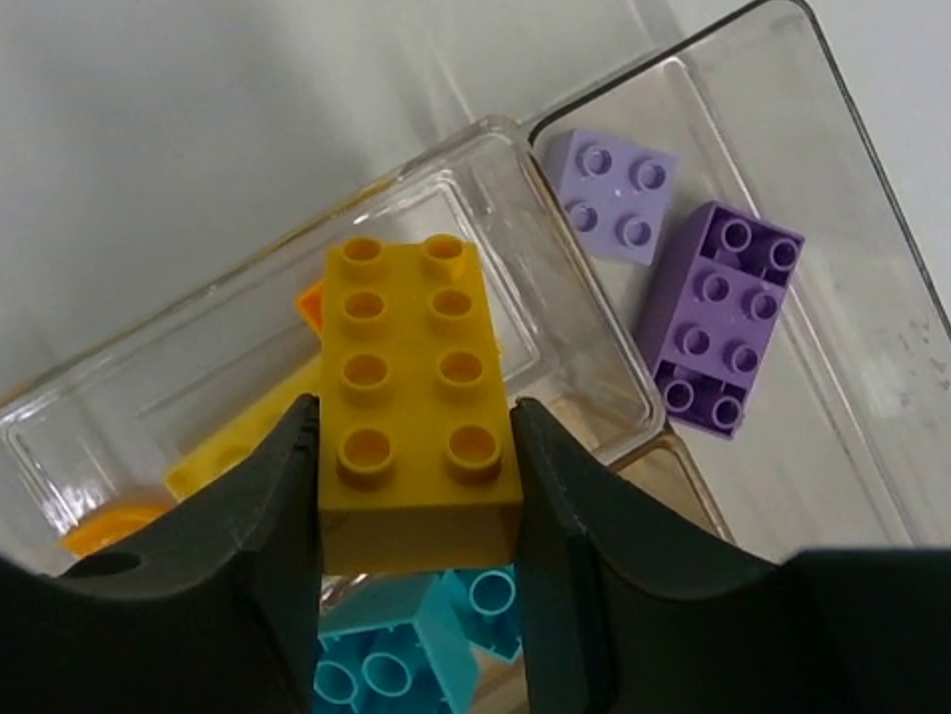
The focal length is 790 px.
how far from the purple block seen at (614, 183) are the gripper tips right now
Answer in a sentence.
Right now, the purple block seen at (614, 183) is 3.9 inches from the gripper tips.
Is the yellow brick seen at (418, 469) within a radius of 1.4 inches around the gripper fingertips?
Yes
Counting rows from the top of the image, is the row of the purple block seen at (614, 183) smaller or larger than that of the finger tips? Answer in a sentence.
The row number is smaller for the purple block seen at (614, 183).
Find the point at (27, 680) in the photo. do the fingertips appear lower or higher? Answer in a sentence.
The fingertips are higher in the photo.
